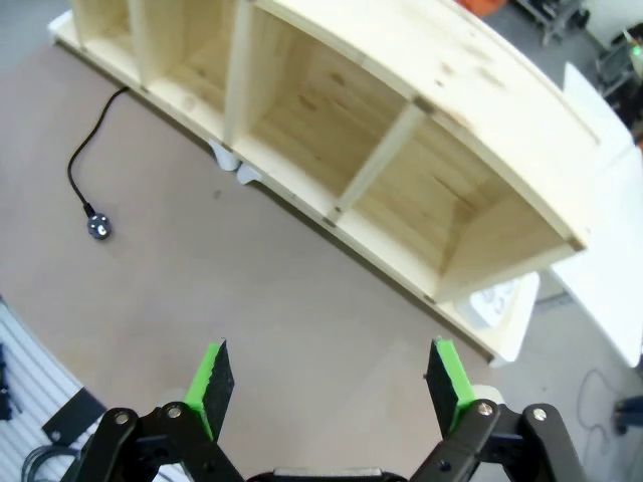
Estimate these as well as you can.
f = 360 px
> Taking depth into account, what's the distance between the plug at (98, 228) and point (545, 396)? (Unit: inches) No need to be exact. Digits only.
86
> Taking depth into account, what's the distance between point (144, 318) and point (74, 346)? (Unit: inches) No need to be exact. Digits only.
5
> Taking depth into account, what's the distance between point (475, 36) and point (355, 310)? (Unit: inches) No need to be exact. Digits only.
17
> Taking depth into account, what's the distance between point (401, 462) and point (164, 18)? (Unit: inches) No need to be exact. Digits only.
30
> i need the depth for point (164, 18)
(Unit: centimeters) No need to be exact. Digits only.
41
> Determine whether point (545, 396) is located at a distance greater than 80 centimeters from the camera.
yep
